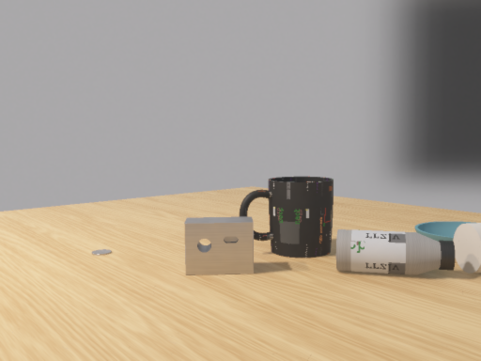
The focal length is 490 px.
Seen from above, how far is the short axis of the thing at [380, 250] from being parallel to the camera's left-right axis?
74°
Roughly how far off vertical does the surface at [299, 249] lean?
4°
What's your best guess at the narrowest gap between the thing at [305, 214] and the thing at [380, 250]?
38mm
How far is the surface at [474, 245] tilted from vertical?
0°
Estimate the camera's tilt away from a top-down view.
85°
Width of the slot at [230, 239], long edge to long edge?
7mm
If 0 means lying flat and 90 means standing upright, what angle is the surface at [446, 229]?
55°
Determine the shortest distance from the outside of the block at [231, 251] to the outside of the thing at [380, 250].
86mm
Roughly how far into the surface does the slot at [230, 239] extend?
7mm
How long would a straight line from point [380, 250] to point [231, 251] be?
153mm
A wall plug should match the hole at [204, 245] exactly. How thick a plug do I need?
15mm
